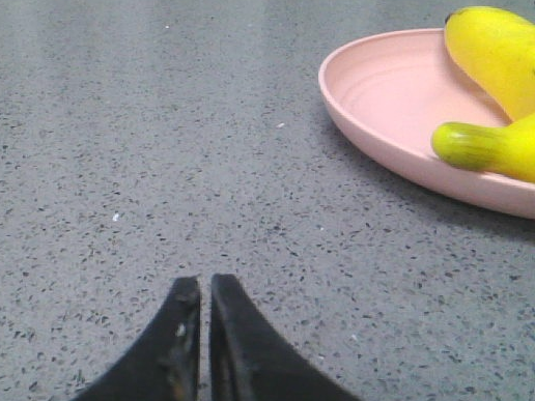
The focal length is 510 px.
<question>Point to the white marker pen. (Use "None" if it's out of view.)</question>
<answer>None</answer>
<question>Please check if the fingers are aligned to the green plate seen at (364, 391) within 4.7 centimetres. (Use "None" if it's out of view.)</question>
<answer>None</answer>
